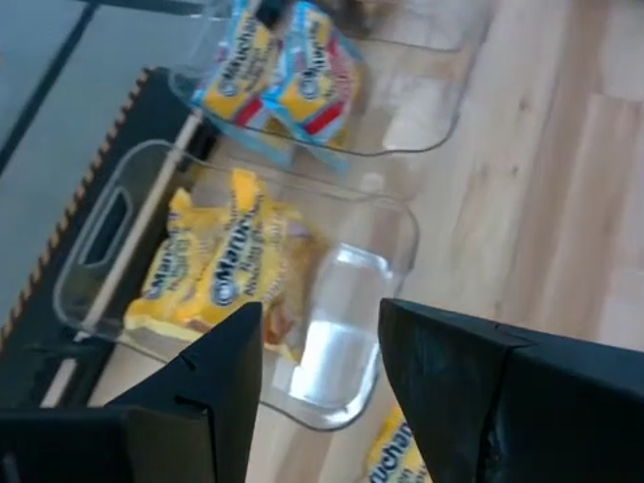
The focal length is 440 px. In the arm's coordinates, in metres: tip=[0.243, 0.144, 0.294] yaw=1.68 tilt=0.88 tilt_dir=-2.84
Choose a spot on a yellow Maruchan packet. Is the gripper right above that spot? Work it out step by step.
Yellow Maruchan packet: pixel (396, 462)
Spot straight below the gripper: (373, 434)
Offset right in the image ≈ 0.016 m
Offset up in the image ≈ -0.021 m
Image right, in the arm's axes = (cos(yaw), sin(yaw)) = (cos(1.68), sin(1.68)) = (-0.109, 0.994)
Image up, in the arm's axes = (-sin(yaw), cos(yaw)) = (-0.994, -0.109)
Move = offset right · image right + offset up · image up = 0.016 · (-0.109, 0.994) + (-0.021) · (-0.994, -0.109) = (0.019, 0.018) m
New position = tip + move = (0.243, 0.144) + (0.019, 0.018) = (0.262, 0.162) m
Distance to move = √(0.019² + 0.018²) = 0.026 m
Lined up (within 0.02 m)? 0.026 ≥ 0.02, so no
